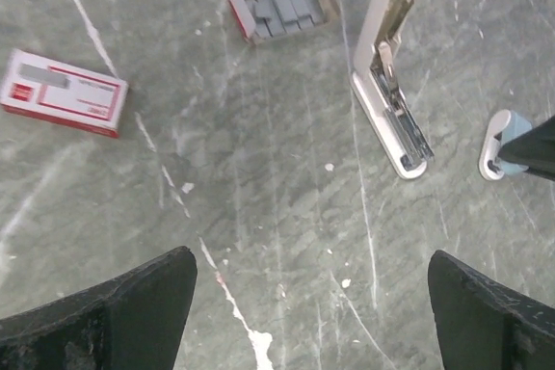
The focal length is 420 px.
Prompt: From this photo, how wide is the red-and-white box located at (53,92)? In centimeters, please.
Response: Around 4 cm across.

